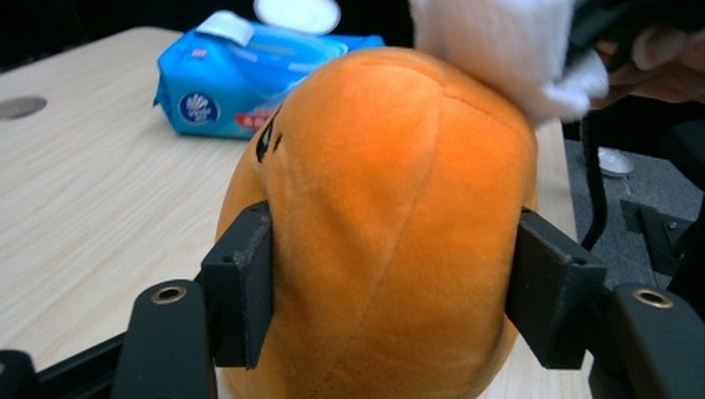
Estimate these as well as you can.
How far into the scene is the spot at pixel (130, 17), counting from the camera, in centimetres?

117.4

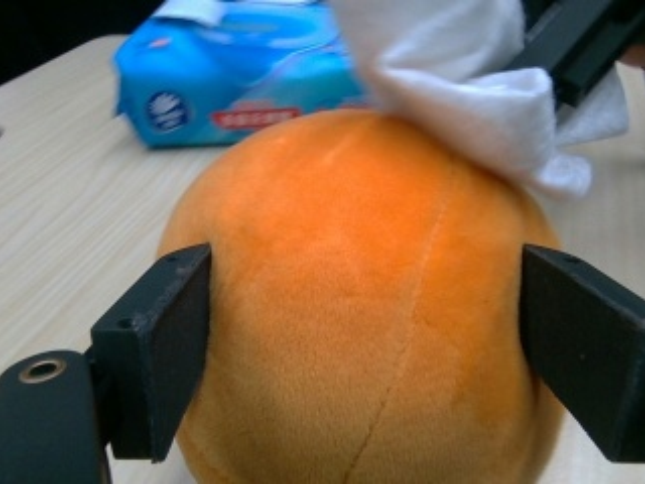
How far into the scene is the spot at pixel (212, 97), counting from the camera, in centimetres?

28.9

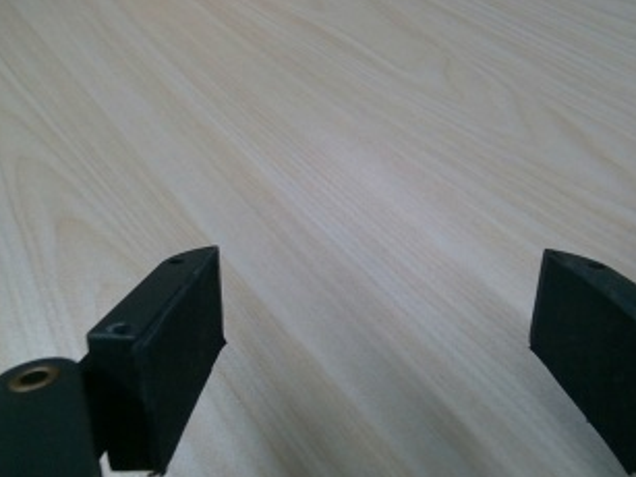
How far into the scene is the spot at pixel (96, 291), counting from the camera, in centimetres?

14.6

